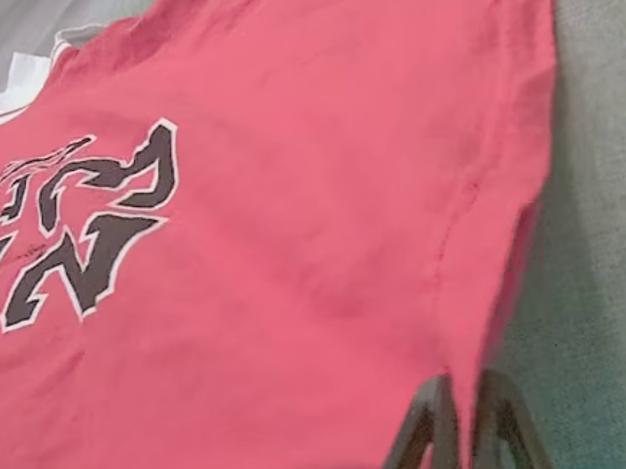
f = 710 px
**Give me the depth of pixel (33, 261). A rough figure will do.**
12 inches

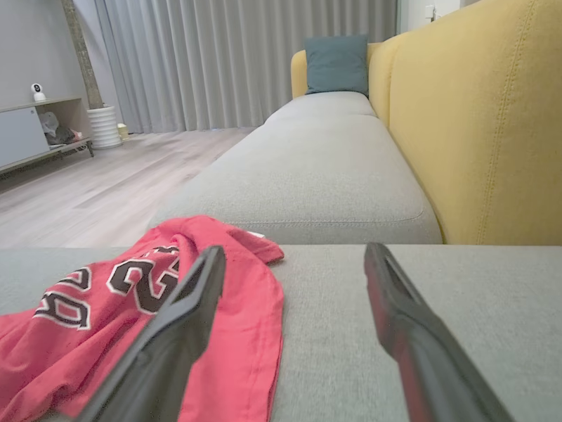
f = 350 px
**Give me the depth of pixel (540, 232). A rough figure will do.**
19 inches

